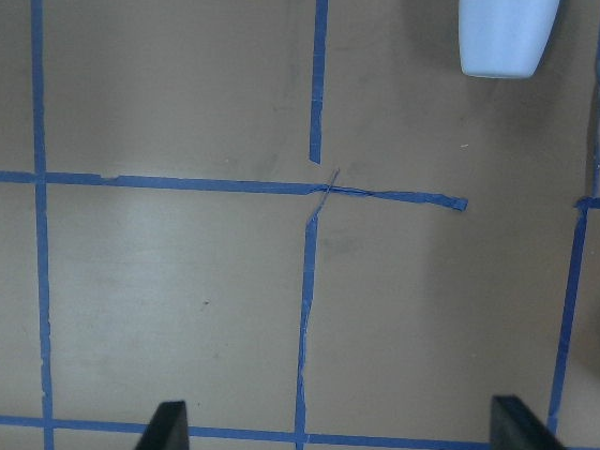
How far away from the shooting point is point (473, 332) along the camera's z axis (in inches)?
18.11

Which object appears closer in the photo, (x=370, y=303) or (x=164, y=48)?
(x=164, y=48)

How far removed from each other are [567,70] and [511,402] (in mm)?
375

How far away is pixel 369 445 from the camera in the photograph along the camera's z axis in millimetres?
480

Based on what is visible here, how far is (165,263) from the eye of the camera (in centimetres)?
45.6

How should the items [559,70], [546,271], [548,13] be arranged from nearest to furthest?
1. [548,13]
2. [559,70]
3. [546,271]

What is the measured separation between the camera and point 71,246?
45.5 centimetres

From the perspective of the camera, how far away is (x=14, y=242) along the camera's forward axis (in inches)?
17.95

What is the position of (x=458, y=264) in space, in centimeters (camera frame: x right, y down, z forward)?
(14.3, 3.5, 45.0)

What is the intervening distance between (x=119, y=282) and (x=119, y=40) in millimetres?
214

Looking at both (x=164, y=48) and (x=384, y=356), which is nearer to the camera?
(x=164, y=48)

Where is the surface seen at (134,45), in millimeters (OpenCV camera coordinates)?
(-141, -153, 426)

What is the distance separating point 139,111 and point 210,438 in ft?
1.038

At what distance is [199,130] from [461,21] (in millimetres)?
229

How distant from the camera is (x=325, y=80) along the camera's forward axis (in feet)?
1.401

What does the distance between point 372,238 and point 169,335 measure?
210mm

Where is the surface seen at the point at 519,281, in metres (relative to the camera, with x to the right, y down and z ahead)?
(0.199, 0.051, 0.451)

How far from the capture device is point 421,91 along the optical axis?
1.400ft

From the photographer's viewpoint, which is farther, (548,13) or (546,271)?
(546,271)

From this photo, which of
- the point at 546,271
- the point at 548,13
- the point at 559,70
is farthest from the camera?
the point at 546,271

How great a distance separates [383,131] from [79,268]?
0.302 meters

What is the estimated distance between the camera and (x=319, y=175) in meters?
0.440

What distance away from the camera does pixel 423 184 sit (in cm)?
43.9
